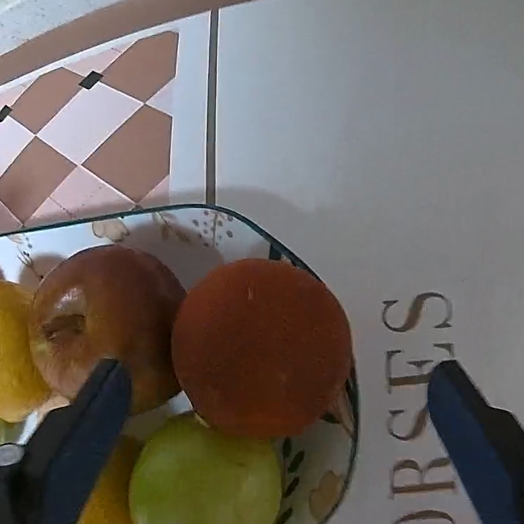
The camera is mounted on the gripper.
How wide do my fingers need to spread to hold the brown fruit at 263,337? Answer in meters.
Just about 0.052 meters.

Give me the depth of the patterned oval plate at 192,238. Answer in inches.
Approximately 7.0 inches.

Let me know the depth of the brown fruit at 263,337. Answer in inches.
The depth is 4.4 inches.

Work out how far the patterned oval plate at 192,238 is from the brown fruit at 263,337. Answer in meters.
Looks like 0.077 meters.

